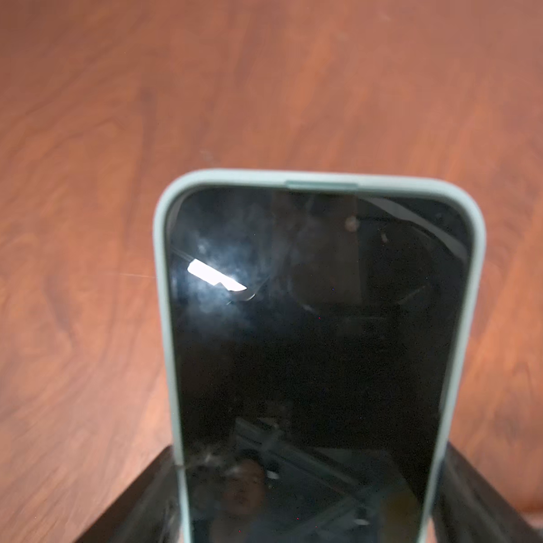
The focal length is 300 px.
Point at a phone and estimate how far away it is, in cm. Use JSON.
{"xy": [274, 232], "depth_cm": 6.9}
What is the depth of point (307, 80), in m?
0.183
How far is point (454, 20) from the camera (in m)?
0.199
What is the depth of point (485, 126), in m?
0.206
